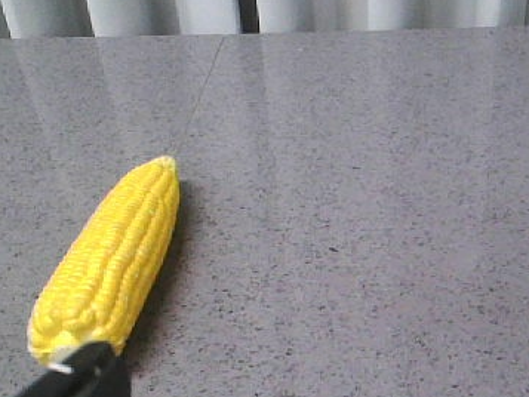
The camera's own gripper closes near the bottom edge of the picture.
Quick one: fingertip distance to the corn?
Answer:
27.2 cm.
